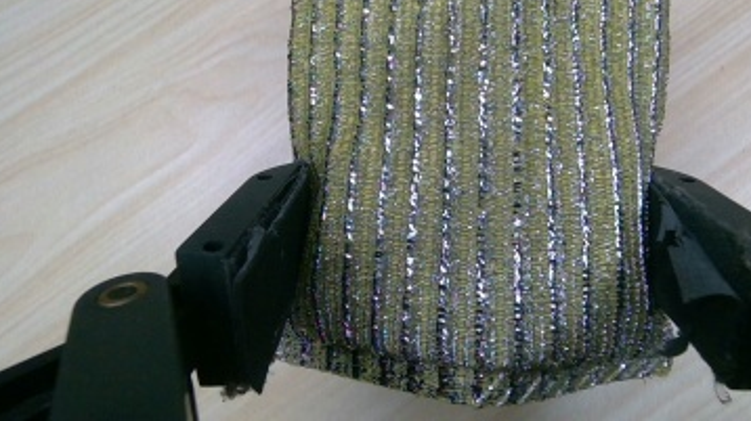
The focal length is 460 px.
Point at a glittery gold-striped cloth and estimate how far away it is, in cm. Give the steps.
Position in the image: (481, 28)
Opposite edges: (311, 162), (651, 162)
Span in the image = 651 − 311 = 340 px
Physical span ≈ 6.6 cm
Depth = focal length × physical span / span in the image = 460 × 6.6 / 340 = 8.9 cm
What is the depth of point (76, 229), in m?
0.18
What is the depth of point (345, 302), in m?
0.09
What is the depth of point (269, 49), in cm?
18.6
